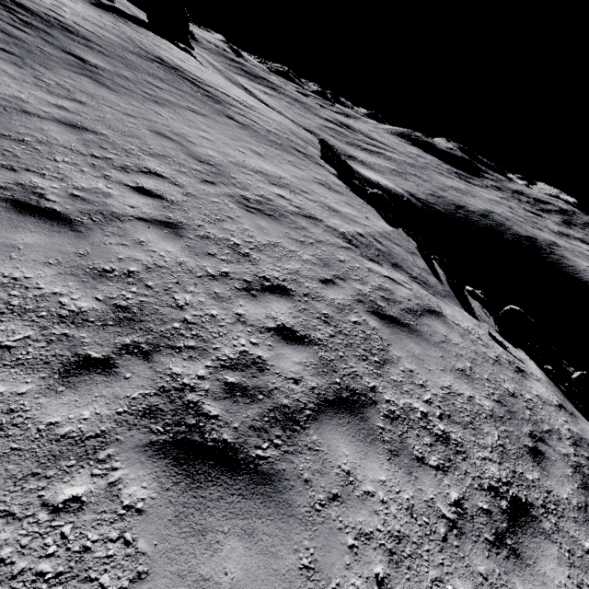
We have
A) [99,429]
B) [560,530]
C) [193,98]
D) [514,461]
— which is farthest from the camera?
[193,98]

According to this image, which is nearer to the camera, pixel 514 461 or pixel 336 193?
pixel 514 461

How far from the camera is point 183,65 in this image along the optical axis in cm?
2188

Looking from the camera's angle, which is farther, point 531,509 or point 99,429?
point 531,509

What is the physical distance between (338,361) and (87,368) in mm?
2884

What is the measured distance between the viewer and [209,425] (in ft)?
8.94

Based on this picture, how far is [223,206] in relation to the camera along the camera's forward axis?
6.59 meters

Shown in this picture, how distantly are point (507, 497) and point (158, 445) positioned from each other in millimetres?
3907

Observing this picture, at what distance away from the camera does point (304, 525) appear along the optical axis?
7.87ft

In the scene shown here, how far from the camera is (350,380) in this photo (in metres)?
3.90

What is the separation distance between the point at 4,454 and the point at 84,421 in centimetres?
46

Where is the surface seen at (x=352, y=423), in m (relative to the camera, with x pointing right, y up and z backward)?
(0.67, -1.48, -3.38)

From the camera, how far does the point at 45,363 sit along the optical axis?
2580mm

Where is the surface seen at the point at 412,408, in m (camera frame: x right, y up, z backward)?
(1.59, -1.53, -3.97)

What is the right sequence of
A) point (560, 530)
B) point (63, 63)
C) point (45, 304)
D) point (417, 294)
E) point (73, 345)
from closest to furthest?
1. point (73, 345)
2. point (45, 304)
3. point (560, 530)
4. point (417, 294)
5. point (63, 63)

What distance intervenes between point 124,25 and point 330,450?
1404 inches

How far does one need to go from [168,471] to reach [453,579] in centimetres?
258

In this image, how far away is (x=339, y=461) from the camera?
295 cm

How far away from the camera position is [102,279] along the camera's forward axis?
141 inches

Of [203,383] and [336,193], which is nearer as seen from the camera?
[203,383]

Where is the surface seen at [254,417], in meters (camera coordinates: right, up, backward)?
(-0.40, -1.24, -2.96)

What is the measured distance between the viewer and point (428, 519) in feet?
9.36

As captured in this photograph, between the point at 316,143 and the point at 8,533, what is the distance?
27416mm
